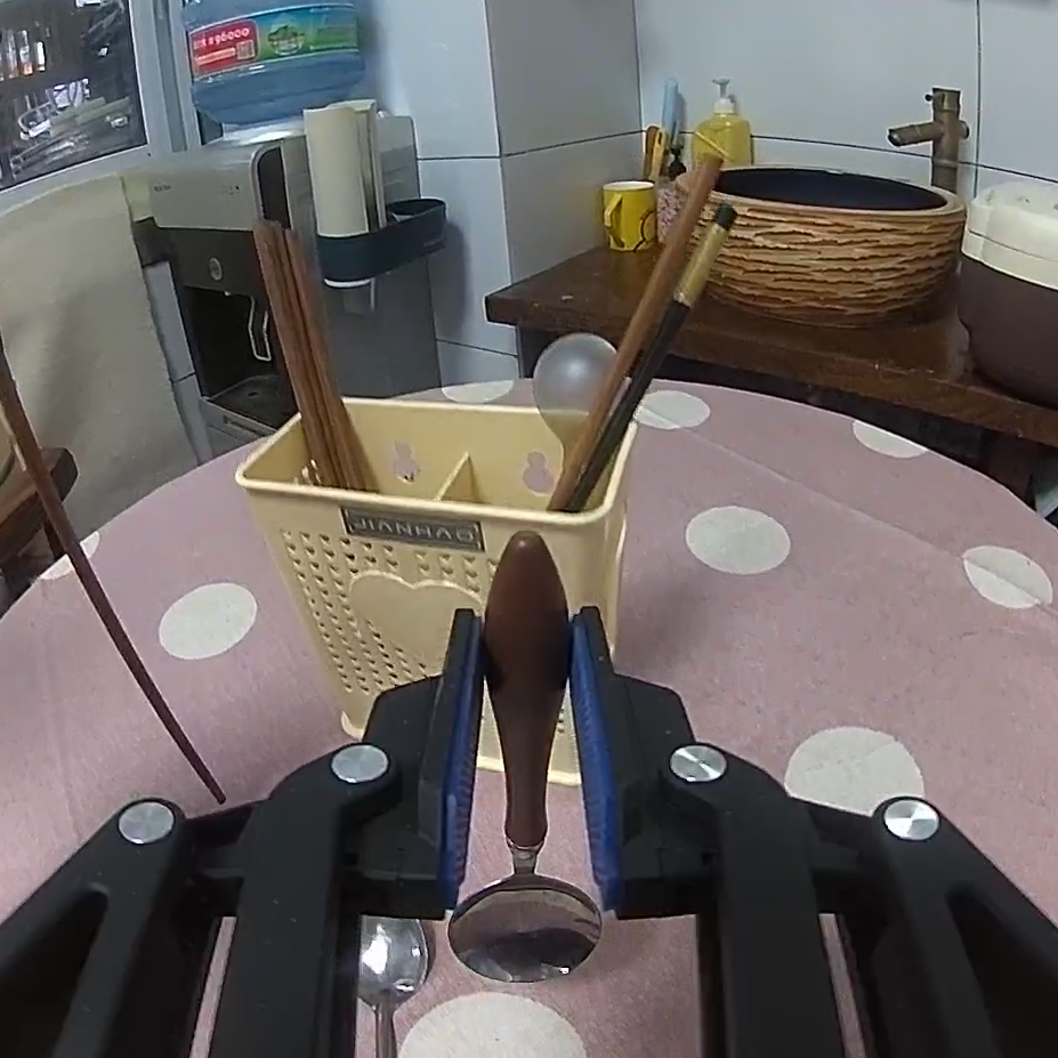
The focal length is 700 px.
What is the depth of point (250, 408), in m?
1.08
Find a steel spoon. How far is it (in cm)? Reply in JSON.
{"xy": [388, 1003], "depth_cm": 20.3}
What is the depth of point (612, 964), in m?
0.22
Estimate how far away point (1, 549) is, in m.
0.50
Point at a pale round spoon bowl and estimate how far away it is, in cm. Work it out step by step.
Pixel: (573, 376)
Edge pixels: (545, 422), (589, 334)
Span in pixels = sqrt((589 - 545)^2 + (422 - 334)^2) = 98 px
True span: about 3.9 cm
Distance from the camera = focal length * true span / span in pixels = 700 * 3.9 / 98 = 27.9 cm
